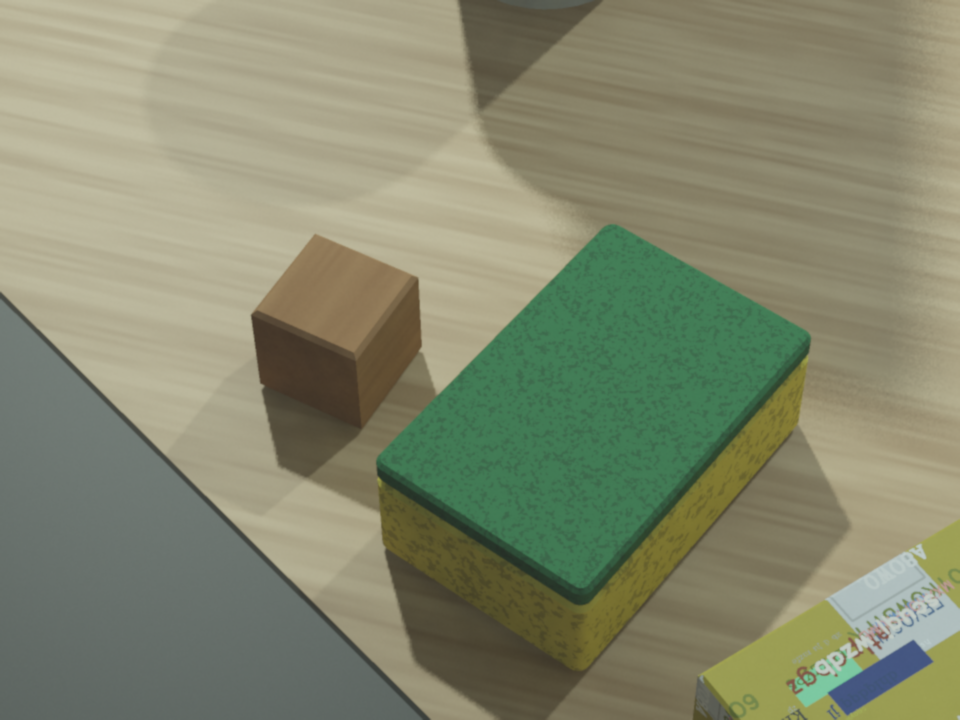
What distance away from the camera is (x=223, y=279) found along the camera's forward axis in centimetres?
58.6

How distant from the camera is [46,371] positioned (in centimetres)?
55.4

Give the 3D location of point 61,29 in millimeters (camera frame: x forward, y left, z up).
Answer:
(641, 111, 88)

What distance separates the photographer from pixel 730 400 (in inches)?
20.49

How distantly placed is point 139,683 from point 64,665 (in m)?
0.02

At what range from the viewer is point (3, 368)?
1.821ft

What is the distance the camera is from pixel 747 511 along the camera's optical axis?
1.780ft

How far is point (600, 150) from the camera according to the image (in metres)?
0.61

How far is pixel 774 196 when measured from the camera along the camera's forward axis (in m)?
0.60

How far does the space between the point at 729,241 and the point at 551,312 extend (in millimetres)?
74

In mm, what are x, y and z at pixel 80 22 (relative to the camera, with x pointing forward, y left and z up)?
(643, 107, 90)

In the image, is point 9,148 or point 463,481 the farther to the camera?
point 9,148

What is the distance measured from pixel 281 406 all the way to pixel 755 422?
11.2 centimetres

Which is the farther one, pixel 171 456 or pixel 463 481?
pixel 171 456

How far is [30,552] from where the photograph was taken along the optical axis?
523 millimetres

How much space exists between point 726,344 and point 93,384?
0.14m

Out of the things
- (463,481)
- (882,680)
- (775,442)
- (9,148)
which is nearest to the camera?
(882,680)
